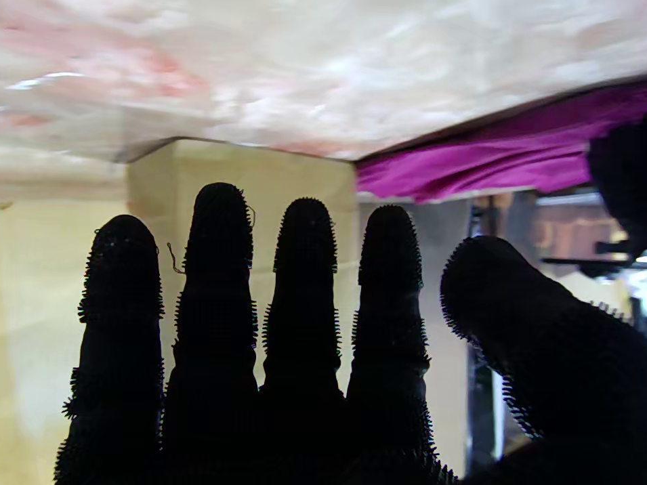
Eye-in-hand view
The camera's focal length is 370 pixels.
[INFO] more distant: the bag at (255, 169) or the surface at (82, 448): bag at (255, 169)
[INFO] deeper of the surface at (82, 140) and the surface at (147, 71): surface at (82, 140)
[INFO] the surface at (57, 95) depth from viewpoint (centimetres): 17.8
[INFO] real distance the bag at (255, 169) to the surface at (515, 17) (centimetres): 20.9
[INFO] distance from the surface at (321, 75) to the surface at (82, 448) (centimetres): 18.4
[INFO] the surface at (470, 127) depth from viewpoint (centimetres): 31.8
[INFO] more remote of the surface at (515, 17) and the surface at (321, 75): surface at (321, 75)
